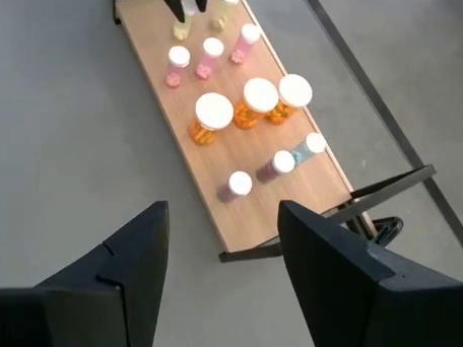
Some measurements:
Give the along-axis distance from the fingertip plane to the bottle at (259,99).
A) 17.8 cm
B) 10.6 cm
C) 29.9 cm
C
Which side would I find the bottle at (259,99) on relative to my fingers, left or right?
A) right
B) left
A
